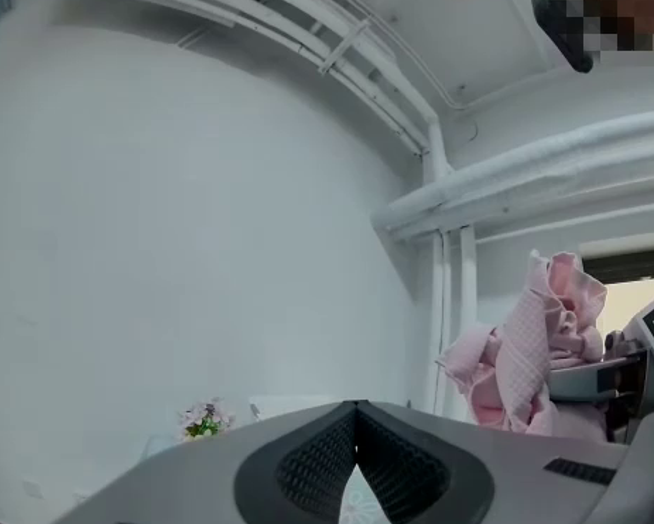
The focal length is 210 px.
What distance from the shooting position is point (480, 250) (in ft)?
3.516

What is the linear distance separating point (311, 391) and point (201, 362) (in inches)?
16.52

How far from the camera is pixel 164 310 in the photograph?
56.4 cm

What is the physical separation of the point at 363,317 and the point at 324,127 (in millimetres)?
981

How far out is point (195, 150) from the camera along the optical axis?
2.291ft

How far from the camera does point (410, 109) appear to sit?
1.222m

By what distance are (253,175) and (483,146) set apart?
4.693ft

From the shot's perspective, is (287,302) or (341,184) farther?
(341,184)

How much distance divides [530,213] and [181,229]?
160.2 cm

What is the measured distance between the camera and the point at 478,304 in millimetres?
983

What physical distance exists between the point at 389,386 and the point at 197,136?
1.397 metres

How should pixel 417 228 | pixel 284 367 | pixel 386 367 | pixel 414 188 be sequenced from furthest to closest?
pixel 414 188 → pixel 417 228 → pixel 386 367 → pixel 284 367

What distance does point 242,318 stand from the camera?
0.681 m

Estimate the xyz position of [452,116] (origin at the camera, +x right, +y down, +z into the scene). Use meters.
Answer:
(0.946, -1.197, 1.388)

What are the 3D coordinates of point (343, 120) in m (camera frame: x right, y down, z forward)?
(0.079, -0.818, 1.142)

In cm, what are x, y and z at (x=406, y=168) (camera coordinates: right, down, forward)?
(53.3, -66.5, 139.1)

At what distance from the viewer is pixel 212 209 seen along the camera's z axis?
2.300 ft

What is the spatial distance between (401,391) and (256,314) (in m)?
0.897

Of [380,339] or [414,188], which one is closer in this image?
[380,339]

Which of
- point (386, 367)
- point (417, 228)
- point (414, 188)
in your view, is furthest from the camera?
point (414, 188)

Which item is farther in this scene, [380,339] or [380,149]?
[380,149]

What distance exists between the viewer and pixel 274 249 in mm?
795

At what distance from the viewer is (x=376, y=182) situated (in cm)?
118.3
